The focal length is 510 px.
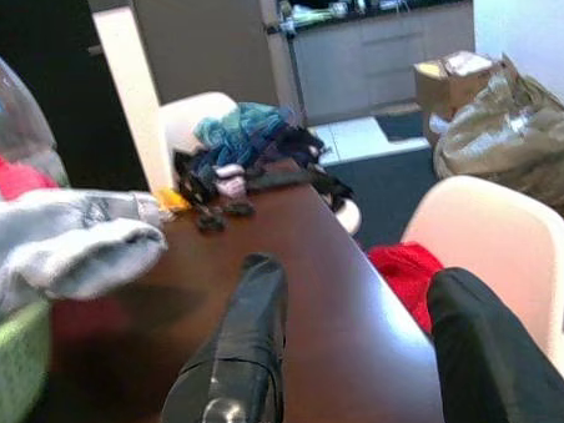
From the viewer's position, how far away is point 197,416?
0.063 meters

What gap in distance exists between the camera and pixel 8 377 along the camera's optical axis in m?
0.312

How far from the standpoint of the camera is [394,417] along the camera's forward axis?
288mm

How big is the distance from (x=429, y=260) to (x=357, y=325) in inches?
8.04

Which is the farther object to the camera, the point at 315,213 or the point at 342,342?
the point at 315,213

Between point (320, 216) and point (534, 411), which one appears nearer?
point (534, 411)

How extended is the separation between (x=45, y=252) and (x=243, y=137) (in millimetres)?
979

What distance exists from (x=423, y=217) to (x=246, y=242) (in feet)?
0.678

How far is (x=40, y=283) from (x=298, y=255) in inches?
10.48

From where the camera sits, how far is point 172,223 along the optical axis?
0.682 m

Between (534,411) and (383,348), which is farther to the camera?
(383,348)

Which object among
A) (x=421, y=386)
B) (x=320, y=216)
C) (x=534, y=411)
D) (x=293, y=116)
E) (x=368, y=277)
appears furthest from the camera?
(x=293, y=116)

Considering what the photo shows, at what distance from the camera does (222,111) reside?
137.4 cm

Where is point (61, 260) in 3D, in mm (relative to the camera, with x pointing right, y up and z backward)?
(-135, -30, -314)

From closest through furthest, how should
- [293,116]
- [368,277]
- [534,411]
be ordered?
[534,411], [368,277], [293,116]

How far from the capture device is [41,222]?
1.251ft

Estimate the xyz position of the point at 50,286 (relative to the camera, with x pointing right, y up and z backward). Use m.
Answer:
(-0.141, -0.046, -0.312)

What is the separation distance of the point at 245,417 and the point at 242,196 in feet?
2.182

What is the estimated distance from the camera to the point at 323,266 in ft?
1.587

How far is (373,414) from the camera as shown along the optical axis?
29.3 cm

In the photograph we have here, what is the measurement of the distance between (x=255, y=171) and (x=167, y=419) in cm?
69.1

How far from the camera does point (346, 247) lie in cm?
51.5

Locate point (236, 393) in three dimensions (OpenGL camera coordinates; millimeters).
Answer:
(-6, -24, -65)
